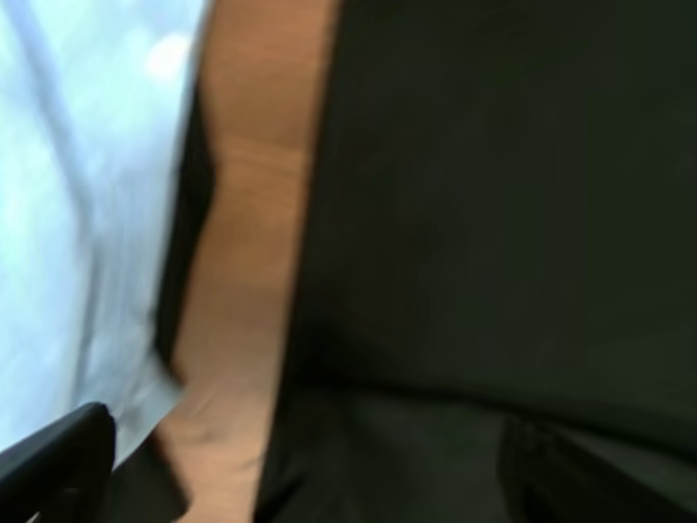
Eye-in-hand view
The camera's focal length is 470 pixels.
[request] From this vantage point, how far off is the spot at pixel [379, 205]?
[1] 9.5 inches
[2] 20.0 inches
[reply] [1]
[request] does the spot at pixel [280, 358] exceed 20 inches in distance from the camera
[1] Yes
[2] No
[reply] [2]
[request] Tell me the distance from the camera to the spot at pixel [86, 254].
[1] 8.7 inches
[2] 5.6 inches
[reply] [1]
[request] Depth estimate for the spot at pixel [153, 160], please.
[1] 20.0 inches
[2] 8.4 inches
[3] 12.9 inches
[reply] [2]
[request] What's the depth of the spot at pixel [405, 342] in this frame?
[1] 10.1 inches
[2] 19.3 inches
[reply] [1]
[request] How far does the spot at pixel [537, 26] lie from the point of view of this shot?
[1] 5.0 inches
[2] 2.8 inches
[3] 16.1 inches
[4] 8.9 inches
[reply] [4]
